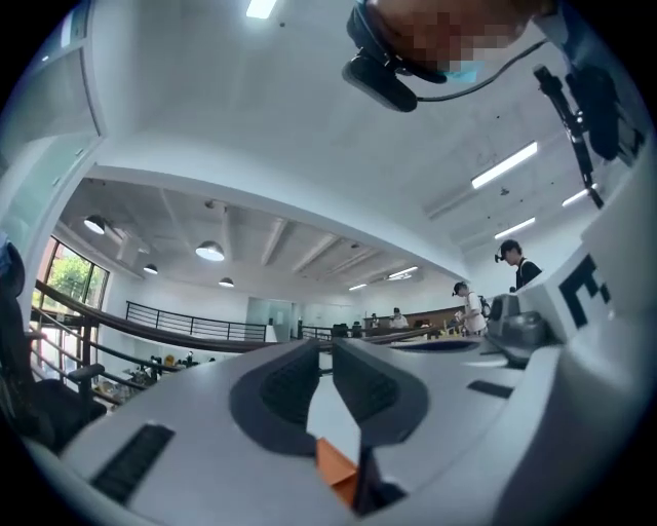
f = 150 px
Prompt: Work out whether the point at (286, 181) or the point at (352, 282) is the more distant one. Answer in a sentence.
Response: That would be the point at (352, 282).

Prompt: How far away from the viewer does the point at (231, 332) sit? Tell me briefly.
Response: Approximately 5.14 m.

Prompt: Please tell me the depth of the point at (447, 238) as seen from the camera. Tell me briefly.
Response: Close to 3.68 m.

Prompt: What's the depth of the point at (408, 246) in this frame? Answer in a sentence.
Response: The depth is 2.24 m.

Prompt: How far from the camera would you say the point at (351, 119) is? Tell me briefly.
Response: Somewhere near 1.77 m.

